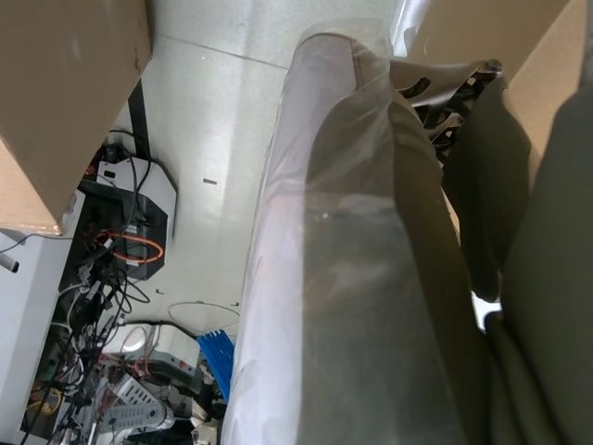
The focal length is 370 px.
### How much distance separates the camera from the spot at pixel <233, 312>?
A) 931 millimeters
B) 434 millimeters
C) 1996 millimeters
C

